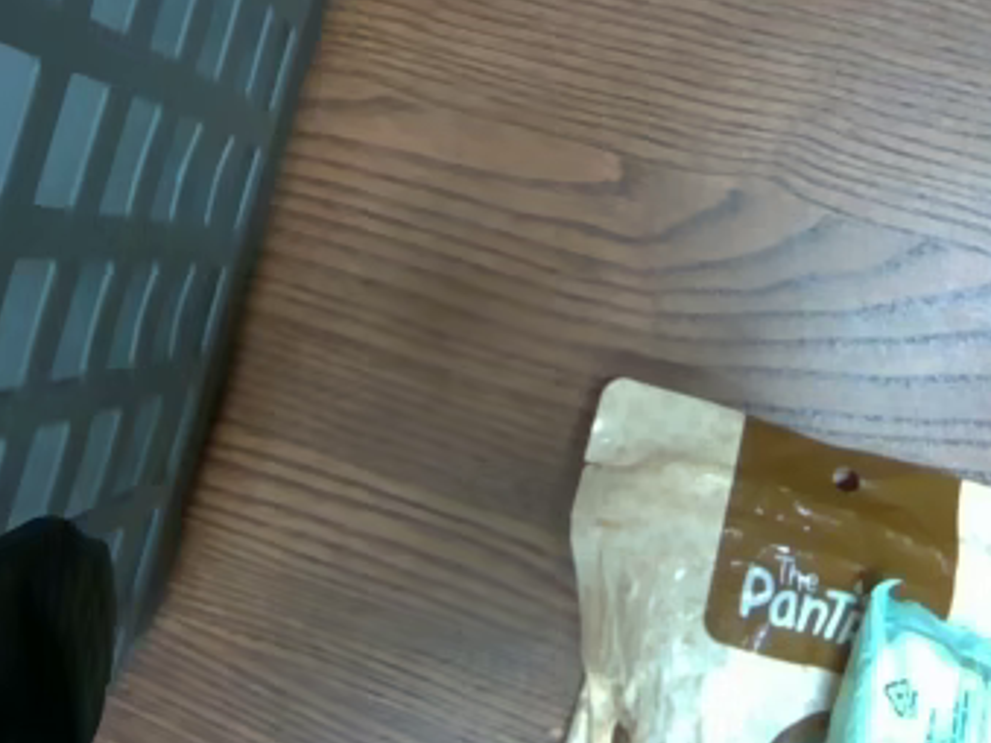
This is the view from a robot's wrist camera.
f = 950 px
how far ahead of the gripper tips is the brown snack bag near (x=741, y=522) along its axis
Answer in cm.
13.7
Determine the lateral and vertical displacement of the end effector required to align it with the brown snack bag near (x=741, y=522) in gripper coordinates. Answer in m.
right 0.053, down 0.118
